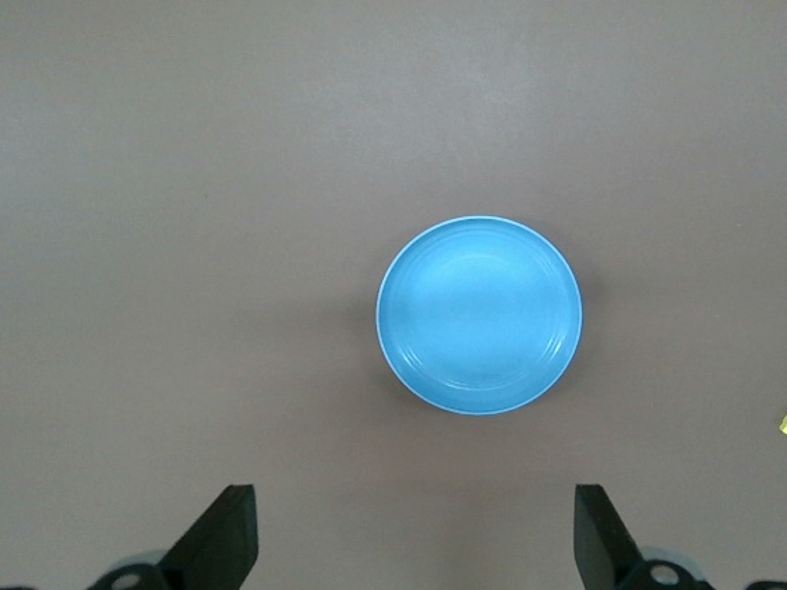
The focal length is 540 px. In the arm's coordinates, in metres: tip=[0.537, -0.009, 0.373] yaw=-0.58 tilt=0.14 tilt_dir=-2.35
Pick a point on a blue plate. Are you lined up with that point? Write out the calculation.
Blue plate: at (479, 314)
Going straight down, the gripper lands at: (450, 268)
Gap right in the image ≈ 0.027 m
Gap up in the image ≈ -0.045 m
Image right, in the arm's axes = (cos(yaw), sin(yaw)) = (cos(-0.58), sin(-0.58)) = (0.836, -0.548)
Image up, in the arm's axes = (-sin(yaw), cos(yaw)) = (0.548, 0.836)
Move = gap right · image right + gap up · image up = 0.027 · (0.836, -0.548) + (-0.045) · (0.548, 0.836) = (-0.002, -0.052) m
Target = tip + move = (0.537, -0.009) + (-0.002, -0.052) = (0.535, -0.061) m
Distance to move = √((-0.002)² + (-0.052)²) = 0.052 m
Lined up (within 0.02 m)? 0.052 ≥ 0.02, so no
